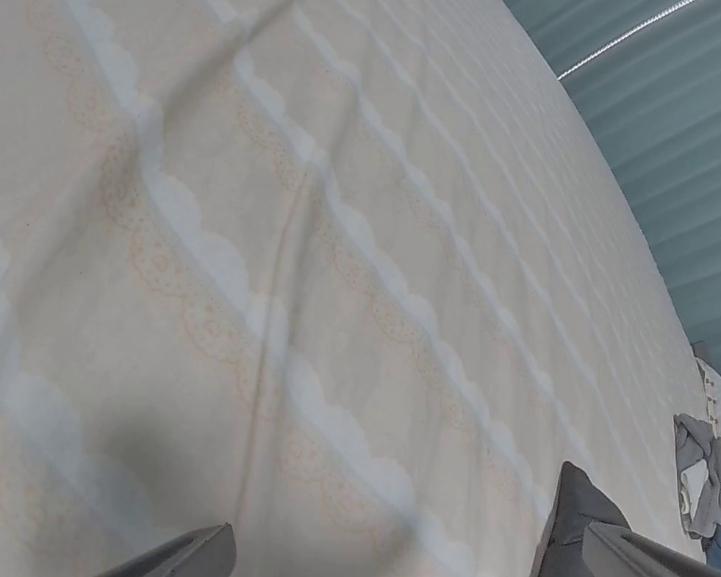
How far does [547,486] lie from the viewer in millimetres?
206

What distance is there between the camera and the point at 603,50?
1114 mm

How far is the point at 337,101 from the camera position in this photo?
0.215 metres

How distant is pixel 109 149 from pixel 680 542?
765 millimetres

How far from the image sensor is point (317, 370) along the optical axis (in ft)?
0.461

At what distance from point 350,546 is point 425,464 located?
5.1 centimetres

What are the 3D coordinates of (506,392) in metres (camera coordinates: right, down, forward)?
(0.089, 0.062, 0.214)

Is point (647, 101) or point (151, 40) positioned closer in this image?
point (151, 40)

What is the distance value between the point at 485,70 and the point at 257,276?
466mm

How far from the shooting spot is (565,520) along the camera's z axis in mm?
190

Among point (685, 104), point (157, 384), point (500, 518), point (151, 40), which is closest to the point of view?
point (157, 384)

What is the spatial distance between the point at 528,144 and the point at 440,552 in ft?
1.525

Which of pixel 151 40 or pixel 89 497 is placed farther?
pixel 151 40

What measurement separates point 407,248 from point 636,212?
5.154 feet

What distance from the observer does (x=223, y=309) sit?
0.127 metres

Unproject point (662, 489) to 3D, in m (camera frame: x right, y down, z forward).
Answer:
(0.410, 0.263, 0.372)

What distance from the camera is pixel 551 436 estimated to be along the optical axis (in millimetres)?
230

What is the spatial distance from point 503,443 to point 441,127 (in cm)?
23.9

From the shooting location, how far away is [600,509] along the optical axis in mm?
195

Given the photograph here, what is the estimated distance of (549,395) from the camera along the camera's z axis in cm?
24.8

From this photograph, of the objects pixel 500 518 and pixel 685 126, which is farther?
pixel 685 126

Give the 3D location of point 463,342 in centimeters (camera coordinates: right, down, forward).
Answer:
(5.7, 3.0, 20.4)

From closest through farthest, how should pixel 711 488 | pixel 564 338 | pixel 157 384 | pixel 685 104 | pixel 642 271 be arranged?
pixel 157 384 < pixel 564 338 < pixel 711 488 < pixel 642 271 < pixel 685 104
